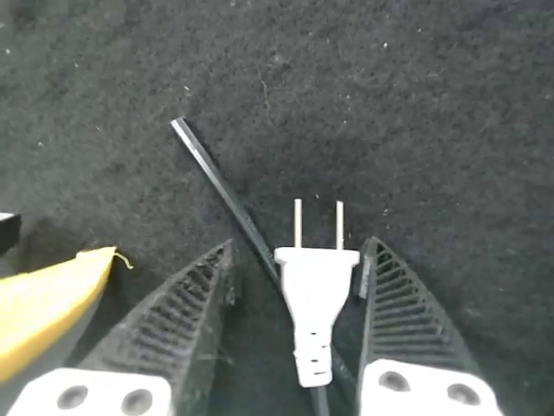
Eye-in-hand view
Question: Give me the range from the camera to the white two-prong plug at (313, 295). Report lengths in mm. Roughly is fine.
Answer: 111 mm

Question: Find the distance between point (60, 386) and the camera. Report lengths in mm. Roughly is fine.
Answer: 73 mm

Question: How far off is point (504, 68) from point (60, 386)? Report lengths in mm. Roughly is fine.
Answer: 140 mm

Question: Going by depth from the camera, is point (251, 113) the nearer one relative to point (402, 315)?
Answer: no

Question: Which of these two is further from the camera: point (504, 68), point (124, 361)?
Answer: point (504, 68)

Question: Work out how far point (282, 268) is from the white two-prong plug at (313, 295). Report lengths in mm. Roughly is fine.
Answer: 12 mm

